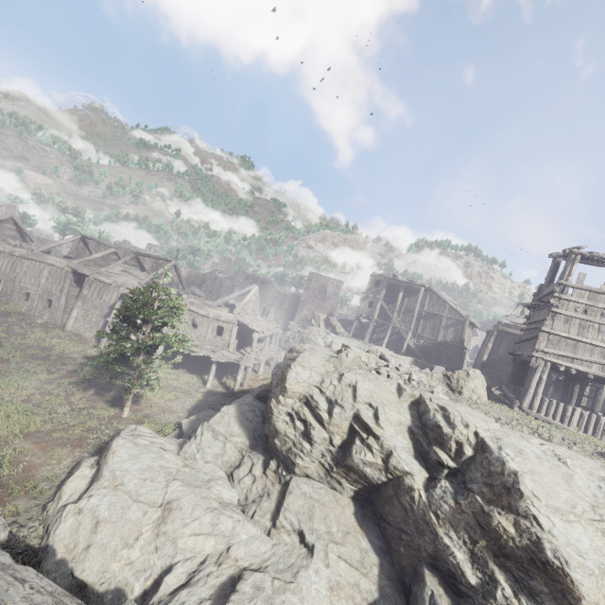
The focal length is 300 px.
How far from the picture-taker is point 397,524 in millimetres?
8844

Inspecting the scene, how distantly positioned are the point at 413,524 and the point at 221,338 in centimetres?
2036

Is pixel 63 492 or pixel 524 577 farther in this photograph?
pixel 63 492

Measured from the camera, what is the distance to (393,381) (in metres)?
11.9

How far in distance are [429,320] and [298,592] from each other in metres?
32.4

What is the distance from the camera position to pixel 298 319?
51.5 metres

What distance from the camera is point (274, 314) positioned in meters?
53.9

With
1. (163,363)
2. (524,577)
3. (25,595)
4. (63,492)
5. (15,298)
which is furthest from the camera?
(15,298)

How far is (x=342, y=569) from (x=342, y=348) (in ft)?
27.8

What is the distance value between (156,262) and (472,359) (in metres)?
71.4

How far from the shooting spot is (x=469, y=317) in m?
33.2

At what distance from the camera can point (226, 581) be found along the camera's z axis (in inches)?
299

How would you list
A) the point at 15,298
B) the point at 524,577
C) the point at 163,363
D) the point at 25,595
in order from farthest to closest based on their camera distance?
the point at 15,298
the point at 163,363
the point at 524,577
the point at 25,595

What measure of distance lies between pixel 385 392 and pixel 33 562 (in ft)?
37.2

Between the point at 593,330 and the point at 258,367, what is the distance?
87.2 feet

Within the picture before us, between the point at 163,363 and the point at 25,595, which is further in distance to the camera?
the point at 163,363

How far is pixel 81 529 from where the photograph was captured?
8.62 meters

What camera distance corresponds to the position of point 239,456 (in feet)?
39.2

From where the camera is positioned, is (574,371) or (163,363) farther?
(163,363)

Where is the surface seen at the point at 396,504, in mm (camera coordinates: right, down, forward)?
(2803, 6015, 9016)

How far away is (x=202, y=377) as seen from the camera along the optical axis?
24766 millimetres

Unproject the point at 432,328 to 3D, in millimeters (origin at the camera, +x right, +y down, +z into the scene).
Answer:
(15146, 3029, 35250)

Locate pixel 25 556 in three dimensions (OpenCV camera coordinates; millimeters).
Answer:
(-7505, 6889, 8211)
